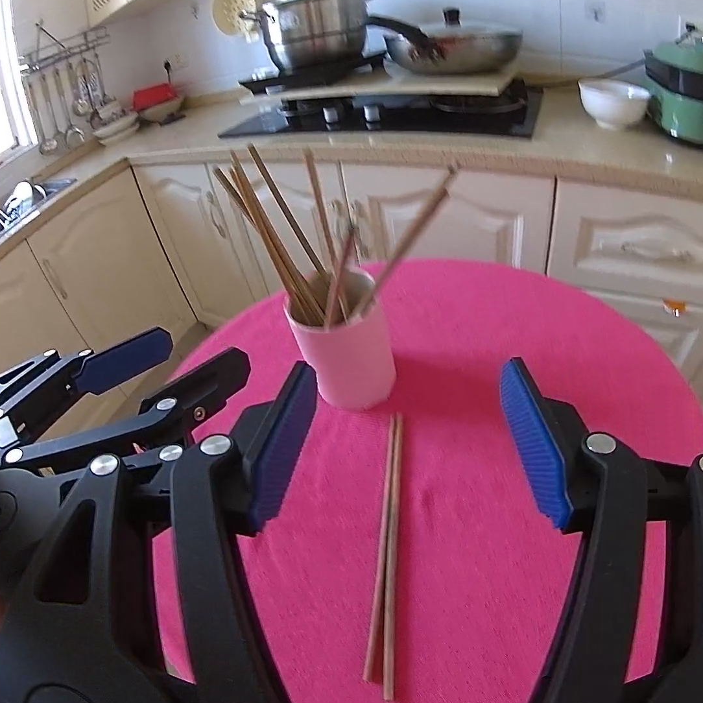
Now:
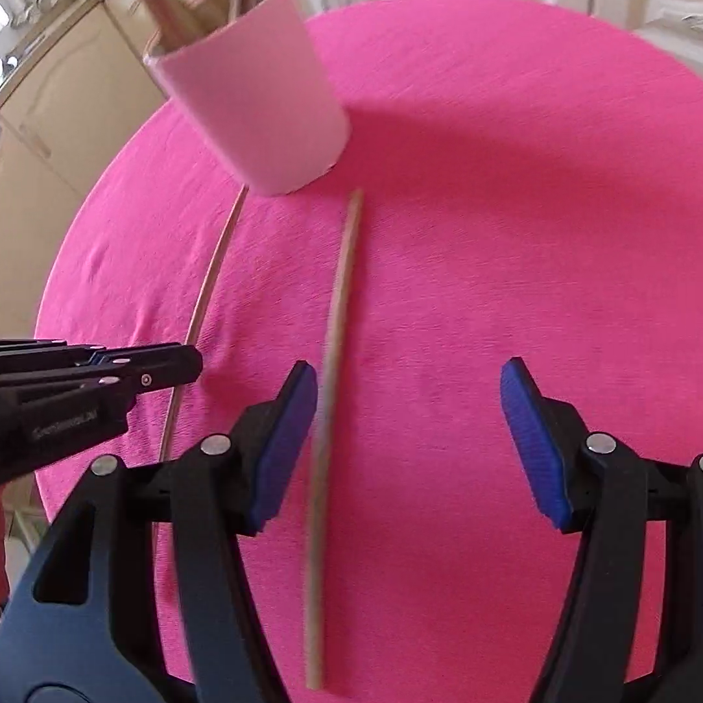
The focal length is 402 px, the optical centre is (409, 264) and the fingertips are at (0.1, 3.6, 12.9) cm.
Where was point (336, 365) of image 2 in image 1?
[398, 508]
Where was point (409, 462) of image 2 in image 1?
[451, 558]
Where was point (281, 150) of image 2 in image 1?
[358, 380]
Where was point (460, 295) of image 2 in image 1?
[475, 465]
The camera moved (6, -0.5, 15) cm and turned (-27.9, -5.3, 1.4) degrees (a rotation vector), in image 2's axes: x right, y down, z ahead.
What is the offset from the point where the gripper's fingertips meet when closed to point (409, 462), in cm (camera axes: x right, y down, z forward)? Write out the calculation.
Same point in image 1: (451, 558)
Lens distortion: too large to triangulate
Estimated depth: about 14.6 cm
Right of the camera: about 0.0 cm
Down from the camera: about 7.9 cm
Offset = (right, down, depth) - fingertips = (0.0, 7.9, 14.6) - (0.1, 3.6, 12.9) = (-0.1, 4.3, 1.7) cm
Is that point where the fingertips would close? no
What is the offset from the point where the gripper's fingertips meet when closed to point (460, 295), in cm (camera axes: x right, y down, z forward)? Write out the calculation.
Same point in image 1: (475, 465)
Lens distortion: too large to triangulate
Estimated depth: about 17.5 cm
Right of the camera = (x - centre x) * depth / focal length = (460 - 409) * 17.5 / 402 = 2.2 cm
Down from the camera = (y - centre y) * depth / focal length = (295 - 264) * 17.5 / 402 = 1.3 cm
Offset = (right, down, depth) - fingertips = (2.2, 1.3, 17.5) - (0.1, 3.6, 12.9) = (2.1, -2.3, 4.6) cm
Is that point where the fingertips would close? no
